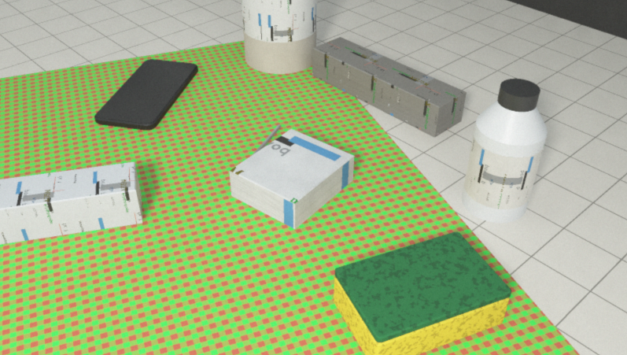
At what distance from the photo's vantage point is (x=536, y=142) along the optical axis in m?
0.492

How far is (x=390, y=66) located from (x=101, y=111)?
1.022ft

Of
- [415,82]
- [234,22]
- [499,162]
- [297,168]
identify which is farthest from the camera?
[234,22]

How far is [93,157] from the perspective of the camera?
607mm

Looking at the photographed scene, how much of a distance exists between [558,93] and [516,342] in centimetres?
37.5

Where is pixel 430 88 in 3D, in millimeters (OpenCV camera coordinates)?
(120, -91, 647)

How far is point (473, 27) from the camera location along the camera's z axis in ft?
2.818

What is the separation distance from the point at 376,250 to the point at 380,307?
0.096 metres

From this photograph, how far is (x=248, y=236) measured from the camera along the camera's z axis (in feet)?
1.706

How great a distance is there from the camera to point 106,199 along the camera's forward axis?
50.8 cm

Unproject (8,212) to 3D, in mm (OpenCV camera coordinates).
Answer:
(-239, 28, 493)

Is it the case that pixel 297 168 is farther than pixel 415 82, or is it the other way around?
pixel 415 82

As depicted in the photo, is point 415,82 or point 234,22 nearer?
point 415,82

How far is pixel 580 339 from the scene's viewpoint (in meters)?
0.439

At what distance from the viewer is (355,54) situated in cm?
70.8

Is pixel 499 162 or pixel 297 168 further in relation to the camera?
pixel 297 168

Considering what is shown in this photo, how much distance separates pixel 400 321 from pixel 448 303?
0.037 metres

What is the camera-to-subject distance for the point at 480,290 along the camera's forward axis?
429 mm

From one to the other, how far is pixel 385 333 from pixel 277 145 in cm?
23.1

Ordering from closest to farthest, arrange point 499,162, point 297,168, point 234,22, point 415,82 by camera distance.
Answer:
point 499,162
point 297,168
point 415,82
point 234,22

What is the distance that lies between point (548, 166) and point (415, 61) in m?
0.240

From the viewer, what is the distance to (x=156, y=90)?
69.6cm

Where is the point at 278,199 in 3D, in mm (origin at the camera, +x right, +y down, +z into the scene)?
(-29, 18, 520)
